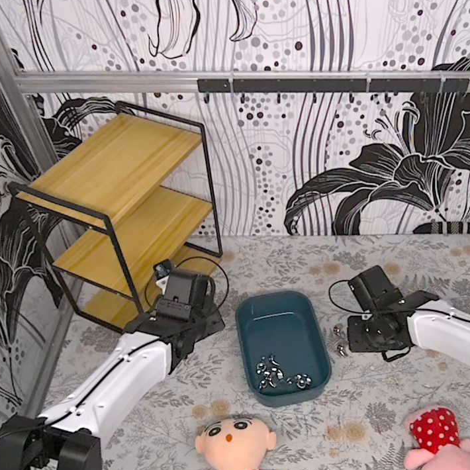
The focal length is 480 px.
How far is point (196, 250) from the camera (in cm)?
119.4
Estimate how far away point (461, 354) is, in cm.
62.0
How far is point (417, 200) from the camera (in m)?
1.190
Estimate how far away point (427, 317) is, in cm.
67.3
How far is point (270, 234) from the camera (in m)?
1.270
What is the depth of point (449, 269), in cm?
116.9
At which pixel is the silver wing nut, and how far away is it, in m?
(336, 329), 1.045 m
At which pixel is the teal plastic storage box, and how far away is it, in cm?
(285, 329), 104.7 cm
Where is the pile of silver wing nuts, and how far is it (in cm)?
(269, 375), 97.9 cm
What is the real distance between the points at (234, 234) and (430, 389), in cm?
62.3
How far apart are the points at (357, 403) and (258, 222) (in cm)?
53.5
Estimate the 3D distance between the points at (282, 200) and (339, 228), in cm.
17.5
